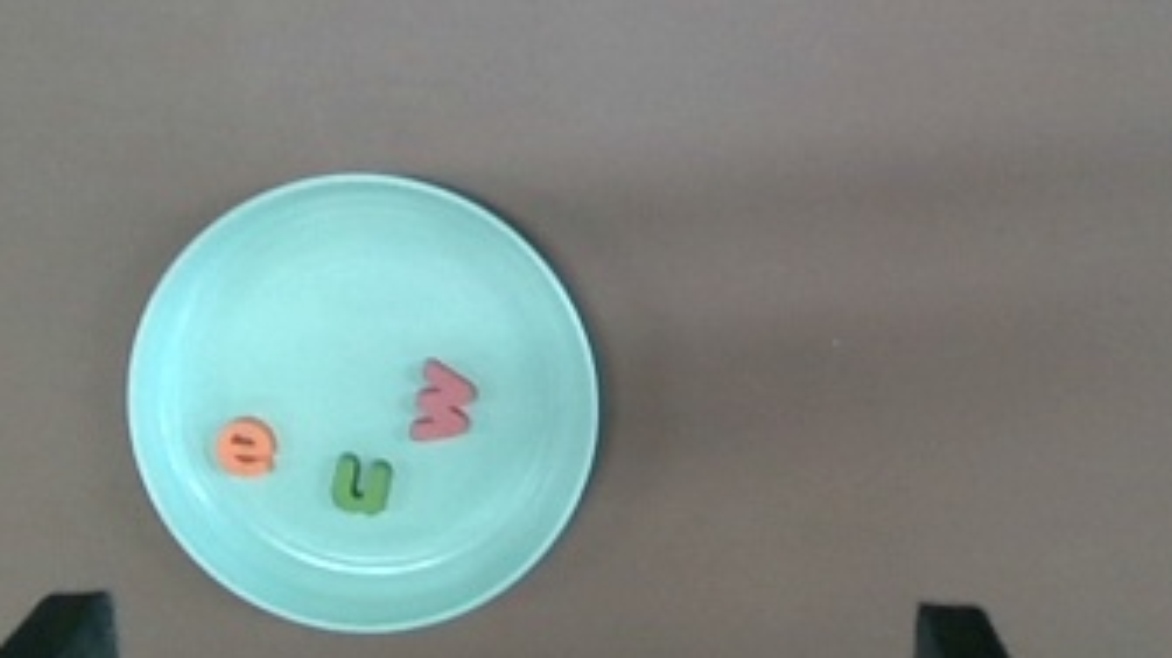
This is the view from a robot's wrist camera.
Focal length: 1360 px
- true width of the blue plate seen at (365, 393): 198 mm
